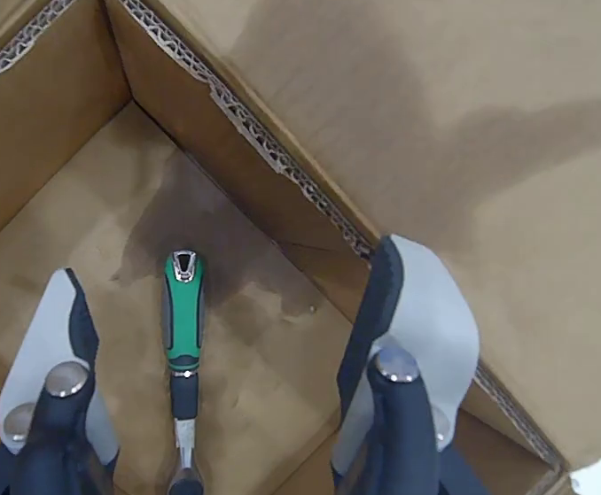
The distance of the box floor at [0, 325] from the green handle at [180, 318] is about 127 mm.
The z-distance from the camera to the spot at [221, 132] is 185 mm.
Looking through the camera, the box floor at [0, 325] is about 271 mm away.
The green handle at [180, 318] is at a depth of 280 mm.
